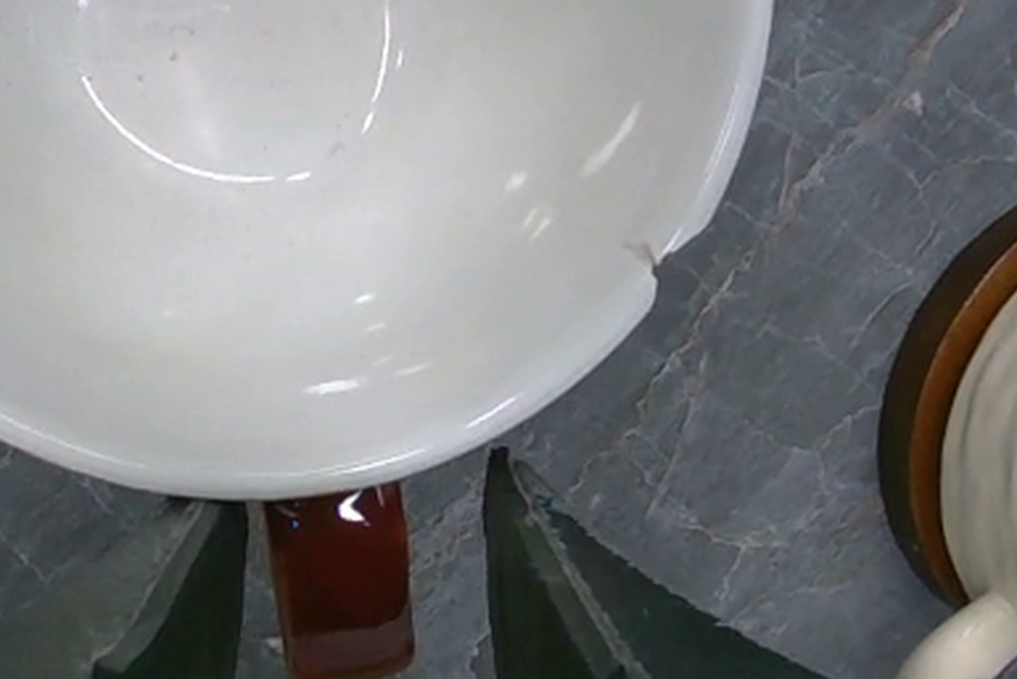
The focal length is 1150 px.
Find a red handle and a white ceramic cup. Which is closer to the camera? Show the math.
Red handle: at (331, 535), depth ≈ 13.8 cm
White ceramic cup: at (223, 22), depth ≈ 18.3 cm
Depths: 13.8 < 18.3
Closer: red handle
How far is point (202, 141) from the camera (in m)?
0.185
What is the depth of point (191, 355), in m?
0.141
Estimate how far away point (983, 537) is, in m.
0.224
